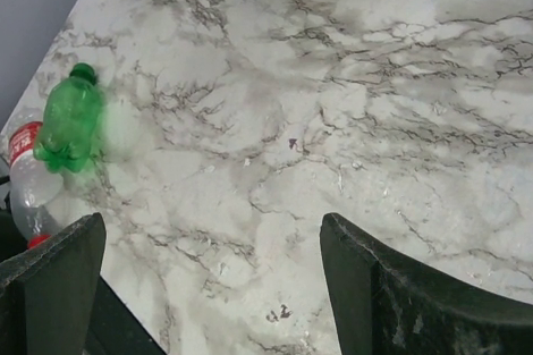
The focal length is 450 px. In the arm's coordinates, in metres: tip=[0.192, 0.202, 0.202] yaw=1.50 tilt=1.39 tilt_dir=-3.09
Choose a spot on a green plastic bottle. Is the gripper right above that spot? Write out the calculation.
Green plastic bottle: at (67, 136)
Going straight down, the gripper lands at: (388, 303)
Offset right in the image ≈ -0.301 m
Offset up in the image ≈ 0.206 m
Image right, in the arm's axes = (cos(yaw), sin(yaw)) = (cos(1.50), sin(1.50)) = (0.071, 0.997)
Image up, in the arm's axes = (-sin(yaw), cos(yaw)) = (-0.997, 0.071)
Move = offset right · image right + offset up · image up = -0.301 · (0.071, 0.997) + 0.206 · (-0.997, 0.071) = (-0.227, -0.285) m
Goal = tip + move = (0.192, 0.202) + (-0.227, -0.285) = (-0.035, -0.083) m
Length of the move = √((-0.227)² + (-0.285)²) = 0.364 m
Lined up (within 0.02 m)? 0.364 ≥ 0.02, so no
